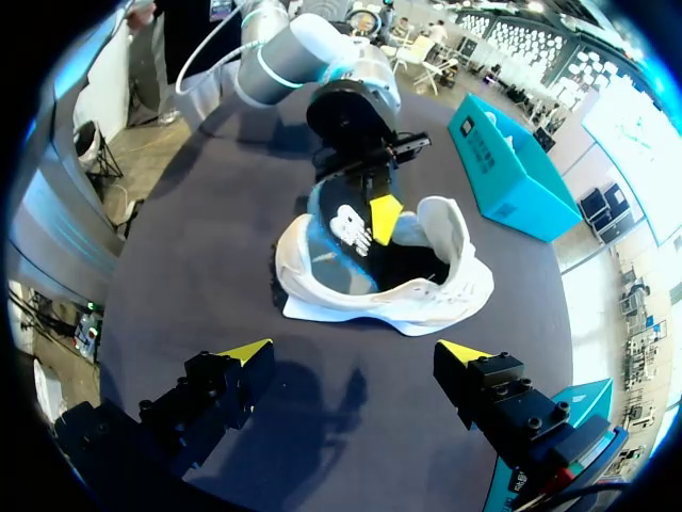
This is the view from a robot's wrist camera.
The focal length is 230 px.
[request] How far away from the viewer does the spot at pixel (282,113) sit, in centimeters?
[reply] It's roughly 40.8 cm from the lens.
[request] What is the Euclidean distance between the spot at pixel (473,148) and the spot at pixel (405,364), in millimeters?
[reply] Estimated: 494 mm.
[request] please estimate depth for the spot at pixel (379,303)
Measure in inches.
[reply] About 7.5 in from the camera.
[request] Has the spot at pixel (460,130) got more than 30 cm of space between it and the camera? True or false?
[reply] True.
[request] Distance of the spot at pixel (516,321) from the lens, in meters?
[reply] Depth: 0.328 m.
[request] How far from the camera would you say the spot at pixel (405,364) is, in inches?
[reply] Depth: 10.1 in.
